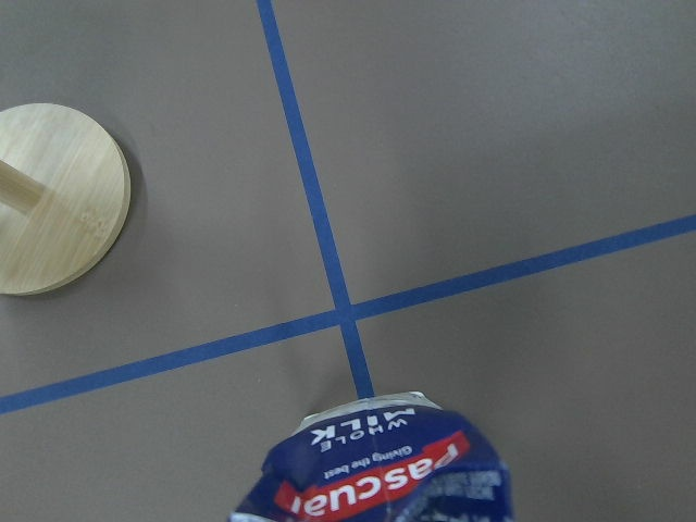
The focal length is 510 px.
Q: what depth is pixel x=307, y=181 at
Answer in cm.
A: 33.1 cm.
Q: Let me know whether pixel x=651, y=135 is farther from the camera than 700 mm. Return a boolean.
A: False
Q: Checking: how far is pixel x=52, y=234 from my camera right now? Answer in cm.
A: 31.5 cm.
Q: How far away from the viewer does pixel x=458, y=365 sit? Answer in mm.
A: 305 mm.
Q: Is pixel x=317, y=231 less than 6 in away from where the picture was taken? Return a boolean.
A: False
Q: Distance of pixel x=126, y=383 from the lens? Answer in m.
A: 0.308 m.
